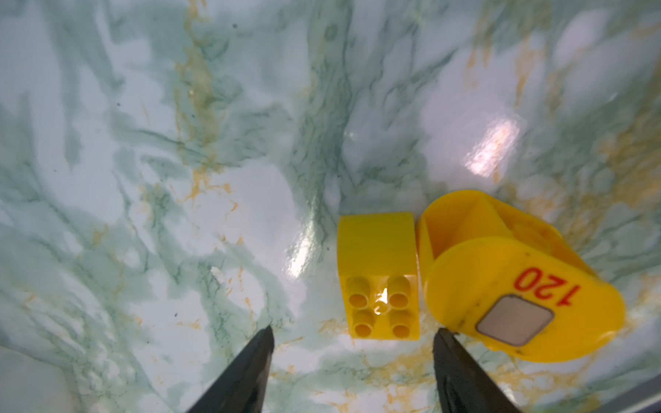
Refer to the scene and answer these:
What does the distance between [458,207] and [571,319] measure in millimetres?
46

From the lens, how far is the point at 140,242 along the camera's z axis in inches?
5.67

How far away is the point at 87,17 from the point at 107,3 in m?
0.01

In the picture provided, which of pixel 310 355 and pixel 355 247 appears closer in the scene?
pixel 355 247

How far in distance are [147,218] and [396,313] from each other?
0.13 metres

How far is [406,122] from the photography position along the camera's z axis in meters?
0.09

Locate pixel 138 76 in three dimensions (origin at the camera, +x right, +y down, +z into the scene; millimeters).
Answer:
(-75, -48, 103)

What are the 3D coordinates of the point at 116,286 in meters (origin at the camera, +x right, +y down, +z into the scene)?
(-0.131, 0.047, 0.166)

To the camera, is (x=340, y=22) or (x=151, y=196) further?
(x=151, y=196)

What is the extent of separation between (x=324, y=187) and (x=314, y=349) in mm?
102

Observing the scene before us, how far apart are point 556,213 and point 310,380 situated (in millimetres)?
167

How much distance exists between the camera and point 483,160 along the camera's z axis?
8.7cm

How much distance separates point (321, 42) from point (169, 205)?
0.10 m

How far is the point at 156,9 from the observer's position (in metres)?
0.09

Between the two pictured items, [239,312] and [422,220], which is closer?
[422,220]

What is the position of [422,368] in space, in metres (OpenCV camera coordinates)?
(0.055, 0.090, 0.143)

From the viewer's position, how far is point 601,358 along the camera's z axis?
0.11 m

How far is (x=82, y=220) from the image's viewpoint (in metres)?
0.15

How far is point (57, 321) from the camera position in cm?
19.7

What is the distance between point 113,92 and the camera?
0.355 feet

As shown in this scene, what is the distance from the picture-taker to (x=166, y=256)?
0.14 m
